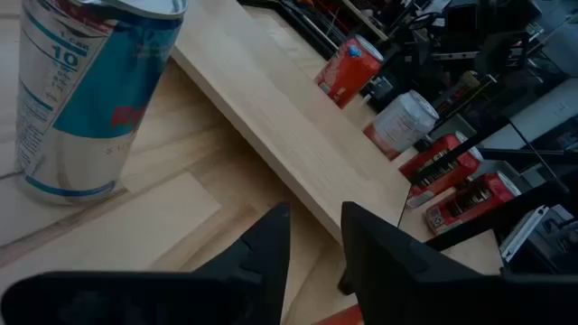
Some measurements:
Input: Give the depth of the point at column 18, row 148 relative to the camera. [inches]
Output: 5.9 in
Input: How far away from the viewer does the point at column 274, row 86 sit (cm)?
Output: 34.1 cm
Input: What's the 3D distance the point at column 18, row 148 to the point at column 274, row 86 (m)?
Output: 0.241 m
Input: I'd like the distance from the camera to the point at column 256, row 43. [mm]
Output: 394 mm
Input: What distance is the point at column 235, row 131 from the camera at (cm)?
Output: 31.1 cm
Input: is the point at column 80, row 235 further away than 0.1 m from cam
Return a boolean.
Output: true
